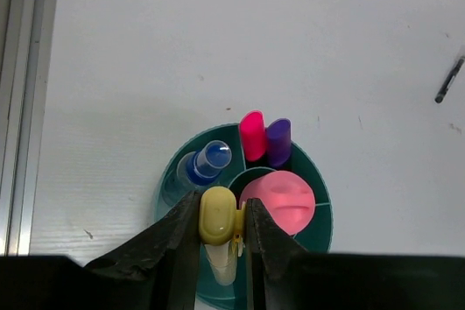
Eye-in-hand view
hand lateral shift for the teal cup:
80 mm to the right.
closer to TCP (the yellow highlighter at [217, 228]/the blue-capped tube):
The yellow highlighter.
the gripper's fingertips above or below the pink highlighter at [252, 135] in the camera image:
Below.
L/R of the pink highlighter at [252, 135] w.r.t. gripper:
Right.
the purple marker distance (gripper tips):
129 mm.
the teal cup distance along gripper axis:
60 mm.
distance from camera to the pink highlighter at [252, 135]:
266 mm.
